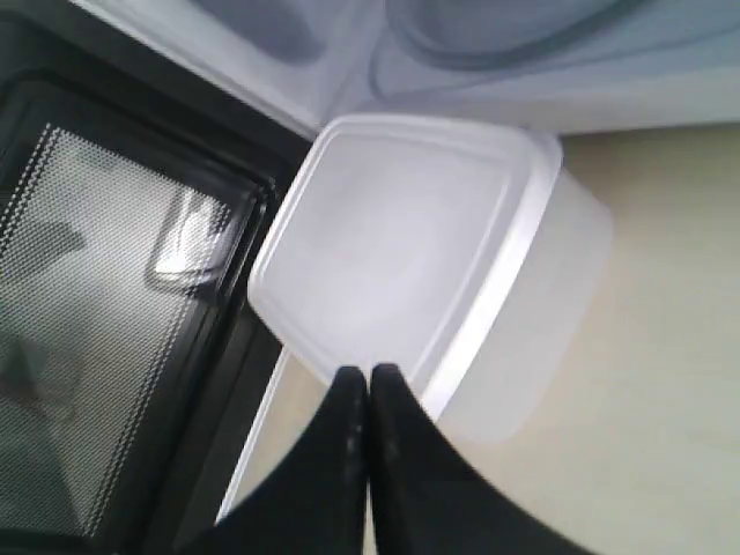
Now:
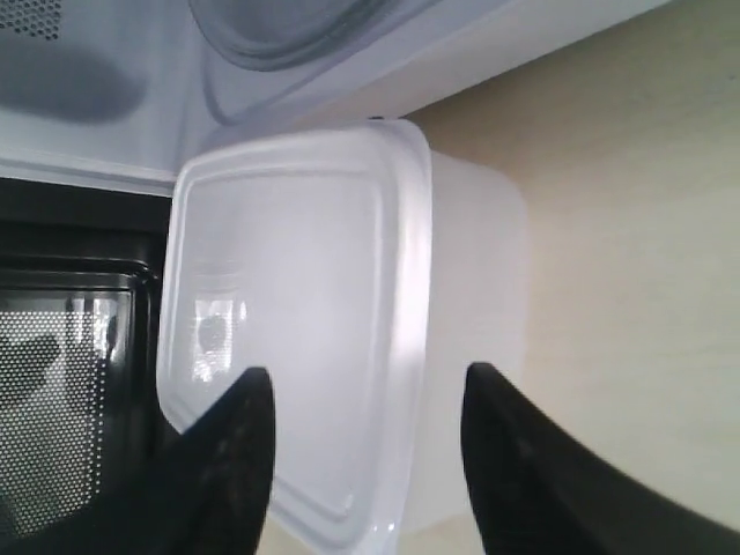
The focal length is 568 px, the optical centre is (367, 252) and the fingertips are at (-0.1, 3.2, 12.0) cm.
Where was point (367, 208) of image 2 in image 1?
[495, 185]
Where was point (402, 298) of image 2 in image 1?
[499, 262]
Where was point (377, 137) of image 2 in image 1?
[523, 140]
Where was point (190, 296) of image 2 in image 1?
[305, 216]
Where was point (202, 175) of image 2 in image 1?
[350, 129]
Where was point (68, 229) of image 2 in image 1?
[226, 131]
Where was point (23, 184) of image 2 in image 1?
[206, 84]
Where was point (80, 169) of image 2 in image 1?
[250, 91]
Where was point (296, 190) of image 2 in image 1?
[435, 160]
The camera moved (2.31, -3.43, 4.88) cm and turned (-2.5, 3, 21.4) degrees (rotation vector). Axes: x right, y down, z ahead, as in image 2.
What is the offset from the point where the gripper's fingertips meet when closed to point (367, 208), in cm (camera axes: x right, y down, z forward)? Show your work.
Same point in image 1: (495, 185)
Lens distortion: small
With the camera's turn undone = (495, 185) rotated by (2.5, -3, -21.4) degrees = (428, 124)
Parallax in y = 124 - 208 = -84 px
Pixels from centre = 124 - 252 = -128 px
Depth = (focal length * move down - pixels from centre * move ahead) / parallax = (568 * (-3.43) - (-128) * 4.88) / (-84) = (-1948.24 - (-624.64)) / (-84) = -1323.6 / (-84) = 15.8 cm
Right of the camera = (x - centre x) * depth / focal length = (367 - 367) * 15.8 / 568 = 0.0 cm
Down from the camera = (y - centre y) * depth / focal length = (208 - 252) * 15.8 / 568 = -1.2 cm
Offset = (right, down, depth) - fingertips = (0.0, -1.2, 15.8) - (-0.1, 3.2, 12.0) = (0.1, -4.4, 3.8) cm
Is that point where the fingertips would close? no
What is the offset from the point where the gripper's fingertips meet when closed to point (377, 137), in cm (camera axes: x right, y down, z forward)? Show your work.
Same point in image 1: (523, 140)
Lens distortion: small
With the camera's turn undone = (523, 140) rotated by (2.5, -3, -21.4) degrees = (438, 72)
Parallax in y = 72 - 137 = -65 px
Pixels from centre = 72 - 252 = -180 px
Depth = (focal length * move down - pixels from centre * move ahead) / parallax = (568 * (-3.43) - (-180) * 4.88) / (-65) = (-1948.24 - (-878.4)) / (-65) = -1069.84 / (-65) = 16.5 cm
Right of the camera = (x - centre x) * depth / focal length = (377 - 367) * 16.5 / 568 = 0.3 cm
Down from the camera = (y - centre y) * depth / focal length = (137 - 252) * 16.5 / 568 = -3.3 cm
Offset = (right, down, depth) - fingertips = (0.3, -3.3, 16.5) - (-0.1, 3.2, 12.0) = (0.4, -6.5, 4.5) cm
Is that point where the fingertips would close? no
